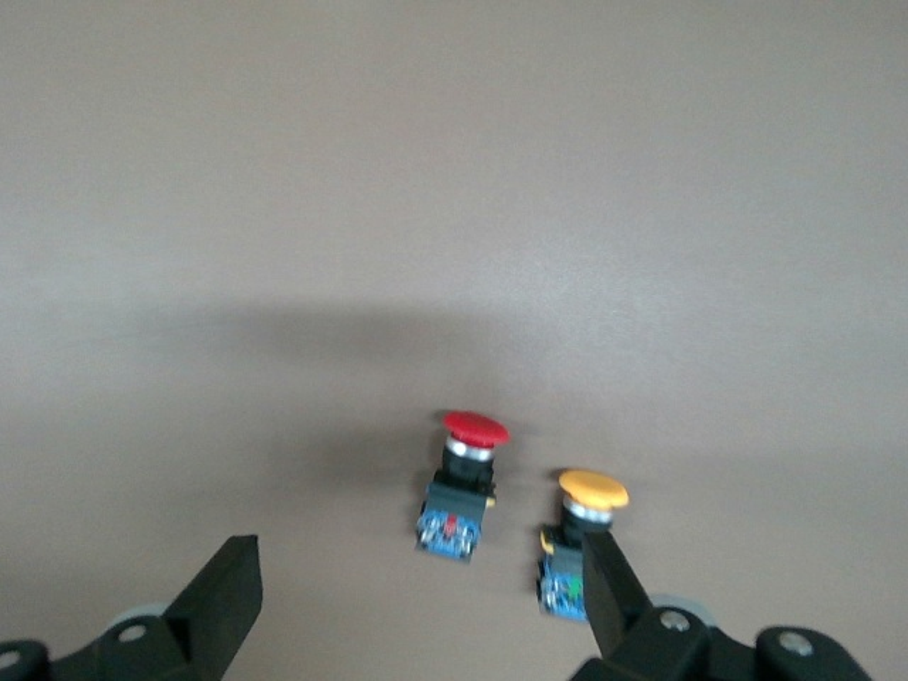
Prompt: What length does the yellow-capped button located at 593,490 have? In inches, please. Return JSON.
Response: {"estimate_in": 1.5}

